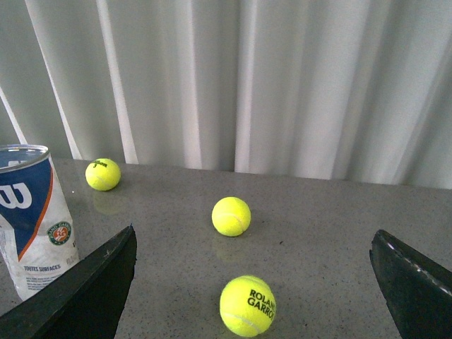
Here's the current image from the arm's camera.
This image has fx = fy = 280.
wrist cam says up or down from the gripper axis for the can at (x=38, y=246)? down
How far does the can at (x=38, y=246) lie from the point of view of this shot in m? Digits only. 0.299
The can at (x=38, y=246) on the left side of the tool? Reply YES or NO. YES
